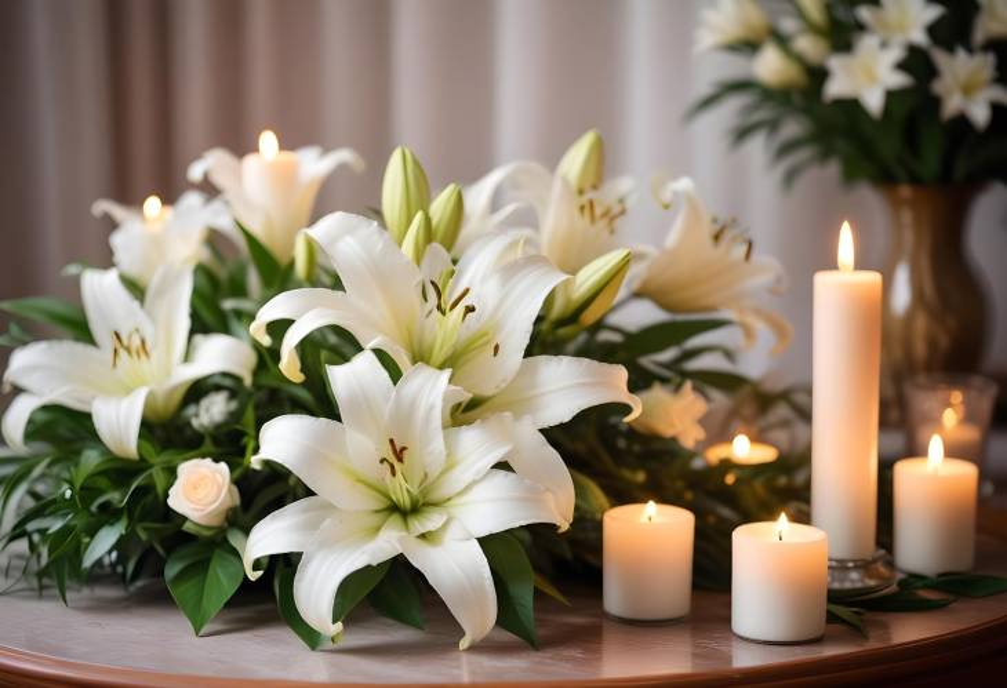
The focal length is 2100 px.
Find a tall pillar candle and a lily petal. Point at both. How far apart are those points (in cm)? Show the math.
Tall pillar candle: pixel (844, 404), depth ~ 125.2 cm
Lily petal: pixel (559, 390), depth ~ 120.7 cm
Gap in the image plane ~ 17.2 cm
Depth gap = 125.2 - 120.7 = 4.5 cm
Straight-line distance = sqrt(gap in the image plane**2 + depth gap**2) = sqrt(17.2**2 + 4.5**2) = 17.8 cm
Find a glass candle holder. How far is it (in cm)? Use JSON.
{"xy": [949, 414], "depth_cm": 167.1}
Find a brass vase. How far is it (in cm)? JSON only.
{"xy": [929, 290], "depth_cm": 194.9}
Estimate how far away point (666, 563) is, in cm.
121.4
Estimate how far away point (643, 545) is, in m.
1.215
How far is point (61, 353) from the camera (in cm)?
131.4
